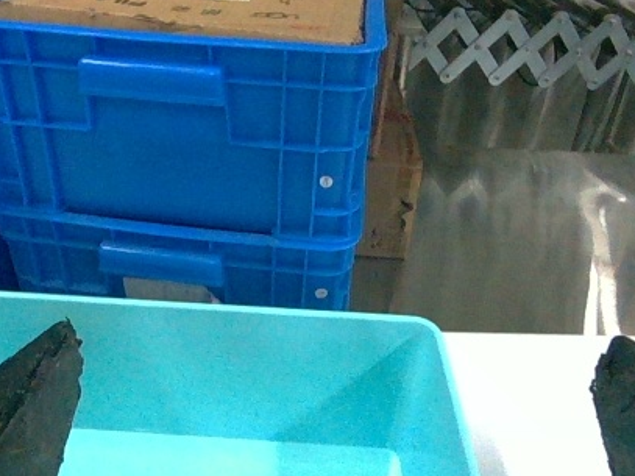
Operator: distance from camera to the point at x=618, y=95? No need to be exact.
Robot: 208 cm
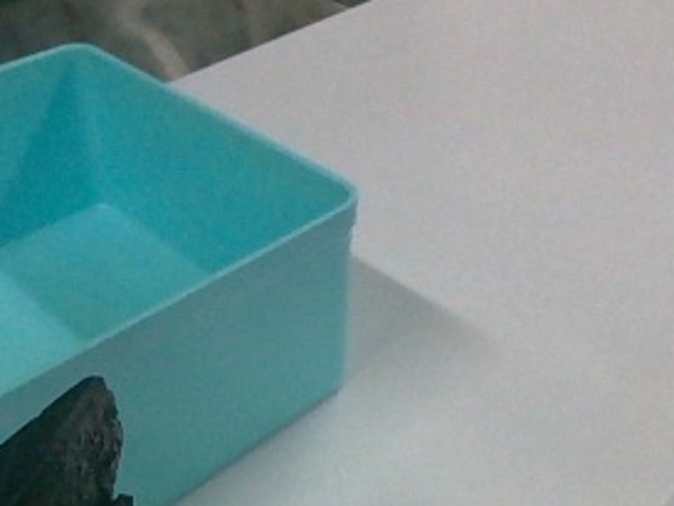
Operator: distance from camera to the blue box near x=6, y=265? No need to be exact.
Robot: 57 cm
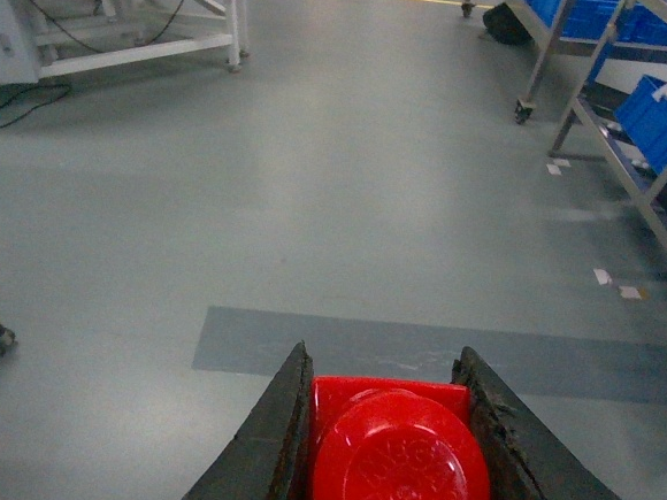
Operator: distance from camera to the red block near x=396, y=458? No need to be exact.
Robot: 7 cm
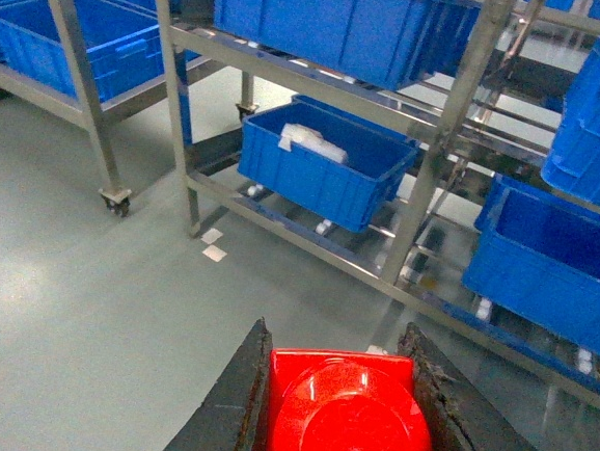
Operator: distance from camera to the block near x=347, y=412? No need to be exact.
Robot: 7 cm
